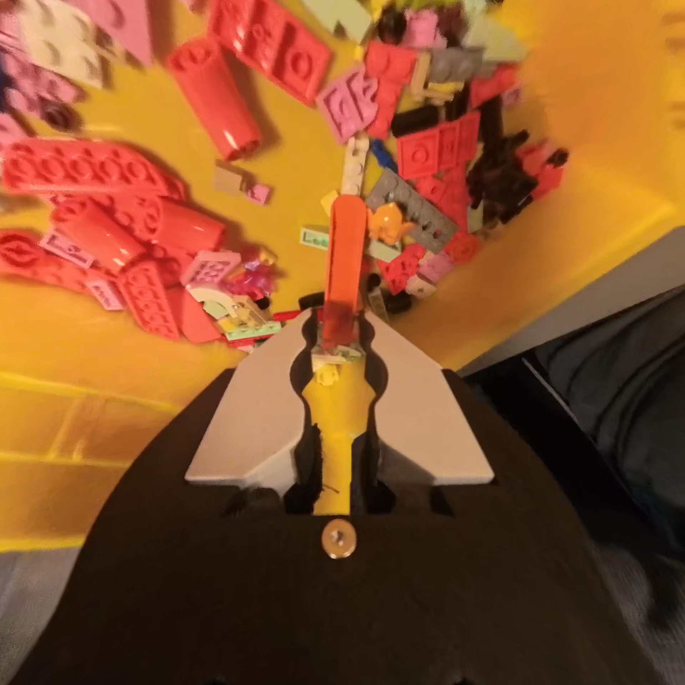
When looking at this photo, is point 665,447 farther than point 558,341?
No

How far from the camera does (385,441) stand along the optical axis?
0.234 ft

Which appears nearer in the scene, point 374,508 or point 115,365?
point 115,365

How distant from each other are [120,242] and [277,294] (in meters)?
0.069

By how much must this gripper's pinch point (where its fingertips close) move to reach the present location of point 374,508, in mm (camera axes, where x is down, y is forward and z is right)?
(125, 37, 21)

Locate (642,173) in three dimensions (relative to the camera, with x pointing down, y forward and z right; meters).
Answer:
(-0.062, 0.105, 0.110)

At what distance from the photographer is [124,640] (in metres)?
0.040

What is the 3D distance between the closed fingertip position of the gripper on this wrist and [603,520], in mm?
358

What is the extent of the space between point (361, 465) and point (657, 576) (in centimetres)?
24.2

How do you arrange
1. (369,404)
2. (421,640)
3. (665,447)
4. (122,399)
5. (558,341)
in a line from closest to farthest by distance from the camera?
1. (421,640)
2. (122,399)
3. (369,404)
4. (665,447)
5. (558,341)

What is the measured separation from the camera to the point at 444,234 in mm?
141

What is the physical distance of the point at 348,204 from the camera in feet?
0.397

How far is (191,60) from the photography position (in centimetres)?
8.2

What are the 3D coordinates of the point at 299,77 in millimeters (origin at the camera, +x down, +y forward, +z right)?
(-84, 92, -14)

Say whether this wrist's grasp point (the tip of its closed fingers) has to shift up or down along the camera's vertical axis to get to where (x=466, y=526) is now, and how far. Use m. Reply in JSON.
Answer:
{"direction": "down", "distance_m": 0.048}

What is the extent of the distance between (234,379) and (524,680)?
85 millimetres

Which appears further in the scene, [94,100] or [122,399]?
[122,399]

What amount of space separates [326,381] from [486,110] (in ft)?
0.542

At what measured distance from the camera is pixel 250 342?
17.4 cm

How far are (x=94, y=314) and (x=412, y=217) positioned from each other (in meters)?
0.153

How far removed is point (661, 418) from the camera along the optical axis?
0.249 meters

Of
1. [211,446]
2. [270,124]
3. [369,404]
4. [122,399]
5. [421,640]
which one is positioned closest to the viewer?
[421,640]

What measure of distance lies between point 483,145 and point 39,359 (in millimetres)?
198

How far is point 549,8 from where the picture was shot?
0.081m

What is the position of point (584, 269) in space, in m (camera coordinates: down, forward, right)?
(-0.031, 0.121, 0.101)

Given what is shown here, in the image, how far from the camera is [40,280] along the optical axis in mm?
126

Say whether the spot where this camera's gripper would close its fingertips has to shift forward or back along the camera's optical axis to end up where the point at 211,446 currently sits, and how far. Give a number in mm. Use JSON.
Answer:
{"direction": "back", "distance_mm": 82}
